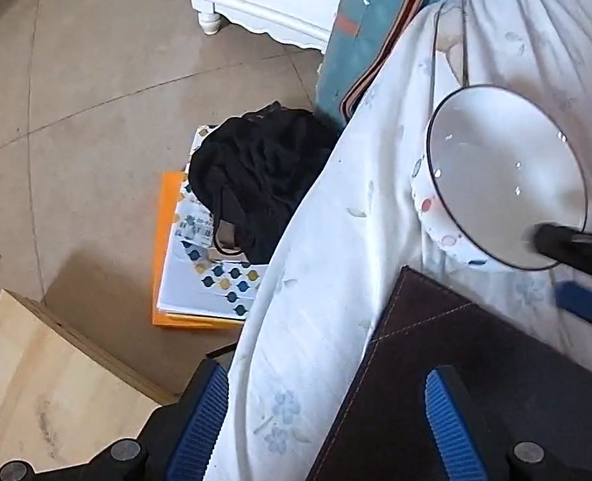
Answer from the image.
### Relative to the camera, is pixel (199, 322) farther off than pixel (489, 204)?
Yep.

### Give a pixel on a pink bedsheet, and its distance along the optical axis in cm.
I can't spot any pink bedsheet.

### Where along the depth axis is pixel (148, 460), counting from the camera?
Approx. 7.3 centimetres.

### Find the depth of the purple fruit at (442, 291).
This image doesn't seem to have a purple fruit in it.

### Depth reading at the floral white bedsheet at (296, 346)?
Approx. 21.3 centimetres.

